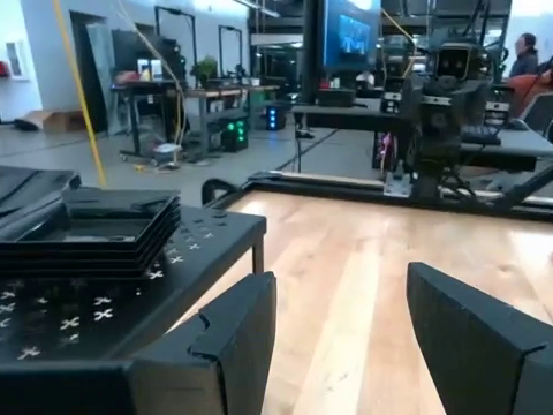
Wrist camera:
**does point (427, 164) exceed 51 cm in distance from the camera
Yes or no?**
Yes

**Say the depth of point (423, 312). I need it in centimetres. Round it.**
9 cm, roughly.

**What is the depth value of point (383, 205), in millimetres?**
727 mm or so.

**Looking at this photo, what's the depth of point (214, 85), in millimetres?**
I'd estimate 5190 mm.

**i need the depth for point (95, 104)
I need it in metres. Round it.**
Around 5.70 m.

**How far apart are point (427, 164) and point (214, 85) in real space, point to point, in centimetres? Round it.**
That's roughly 491 cm.

